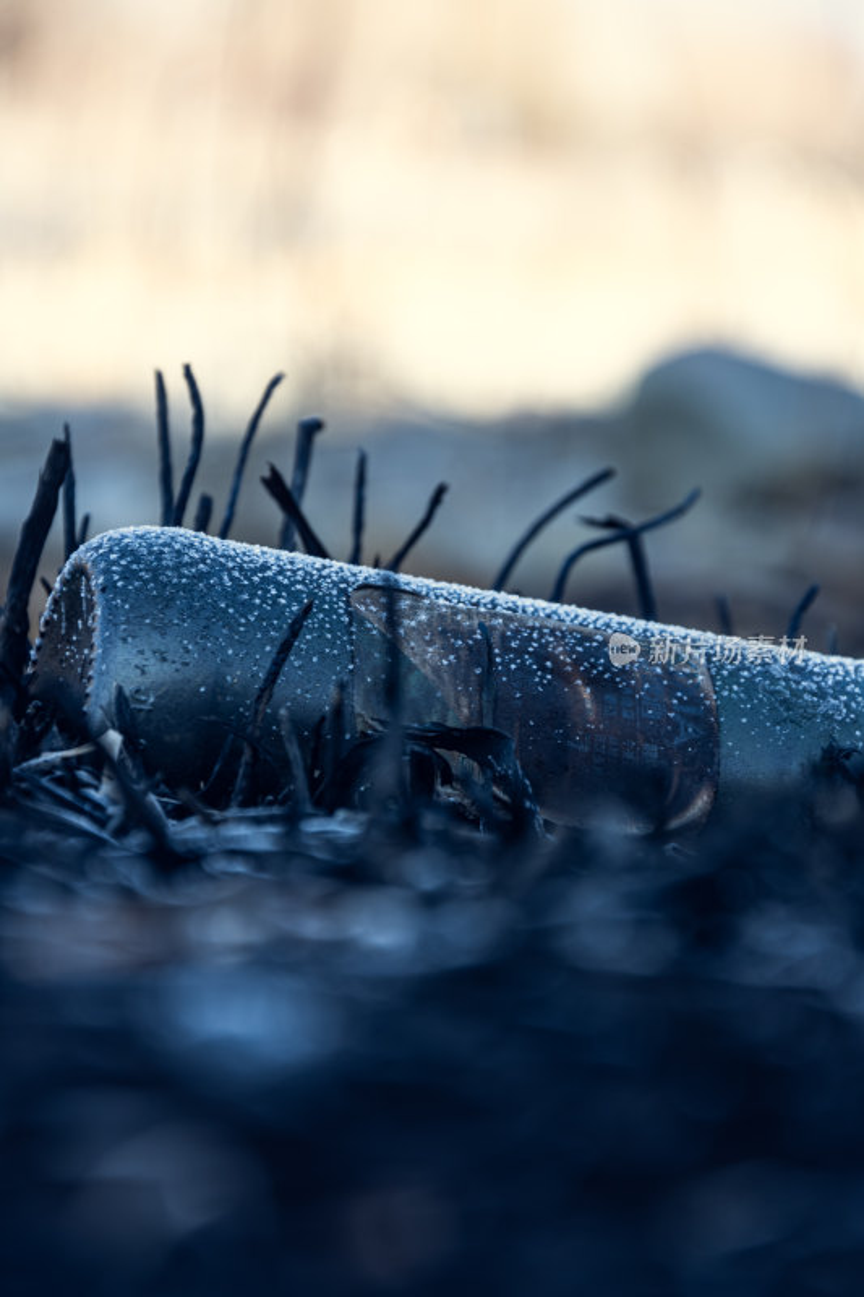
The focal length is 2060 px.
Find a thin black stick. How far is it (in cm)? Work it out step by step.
Pixel: (266, 701)
Endpoints: (230, 803), (310, 599)
Size in pixels = √((310 - 230)² + (803 - 599)²) = 219 px
Actual size ≈ 5.4 cm
Distance = focal length × actual size / size in pixels = 2060 × 5.4 / 219 = 50.8 cm
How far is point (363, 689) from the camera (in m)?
0.59
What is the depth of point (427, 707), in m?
0.59
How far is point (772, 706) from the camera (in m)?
0.64
